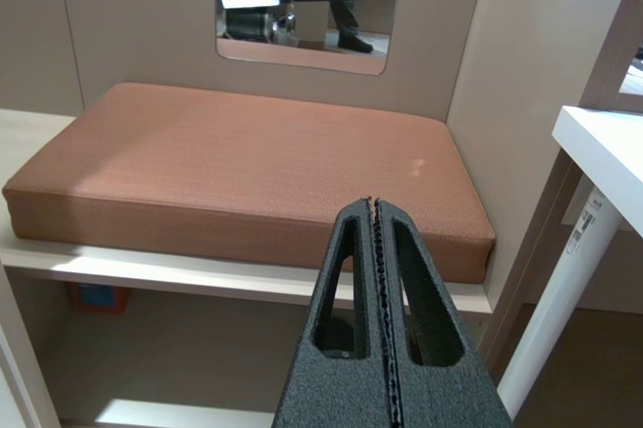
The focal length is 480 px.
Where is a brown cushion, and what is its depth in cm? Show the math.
Position in the image: (248, 164)
Opposite edges: (33, 156), (480, 202)
Apparent size = sqrt((480 - 33)^2 + (202 - 156)^2) = 449 px
Actual size ≈ 66.8 cm
Depth = focal length * actual size / apparent size = 480 * 66.8 / 449 = 71.4 cm
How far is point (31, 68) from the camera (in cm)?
96.6
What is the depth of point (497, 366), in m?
0.731
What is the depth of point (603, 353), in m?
1.205
